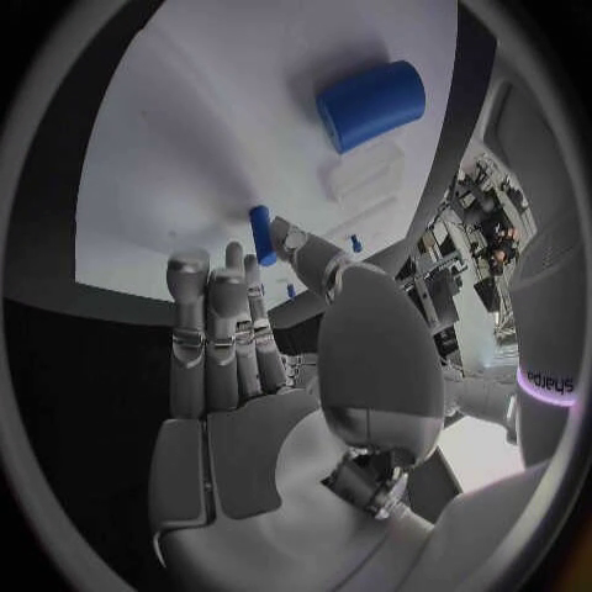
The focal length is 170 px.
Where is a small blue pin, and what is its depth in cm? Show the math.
Location: (260, 236)
Edges: (257, 207), (267, 265)
Apparent size = sqrt((267 - 257)**2 + (265 - 207)**2) = 59 px
Real size ~ 4.1 cm
Depth = focal length * real size / apparent size = 170 * 4.1 / 59 = 11.8 cm
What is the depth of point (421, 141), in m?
0.105
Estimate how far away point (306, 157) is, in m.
0.106
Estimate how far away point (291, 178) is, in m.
0.120
